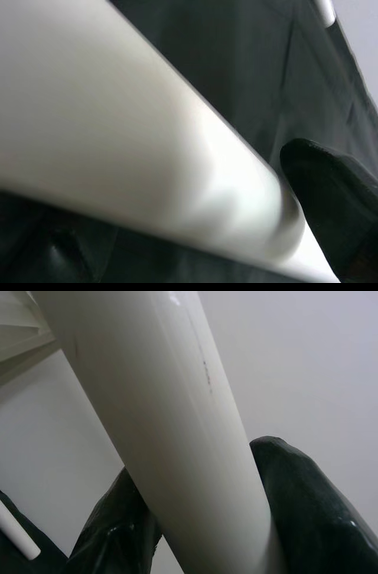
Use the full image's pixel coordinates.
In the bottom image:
Prompt: How far into the scene is the spot at (x=271, y=506), counting from the camera? In cm, please. Roughly is fine. Digits only.
Response: 7

Prompt: How far away from the viewer does the spot at (x=276, y=545) sit? In cm, please. Roughly is fine. Digits only.
Response: 6

Prompt: Calculate the distance from the spot at (x=21, y=552) to the spot at (x=269, y=512). In cm, please. Roughly is fine. Digits only.
Response: 58

Prompt: Where along the depth axis is the spot at (x=256, y=491), counting from the camera? In cm, please. Roughly is fine. Digits only.
Response: 6

Prompt: How far away from the viewer does the spot at (x=177, y=528) sit? In cm, please. Roughly is fine. Digits only.
Response: 6

Prompt: For this image, determine the depth of the spot at (x=269, y=512). In cm, please. Roughly is fine. Digits only.
Response: 7

Prompt: Does the spot at (x=21, y=552) sit beyond the 100 cm mark from the camera?
Response: no

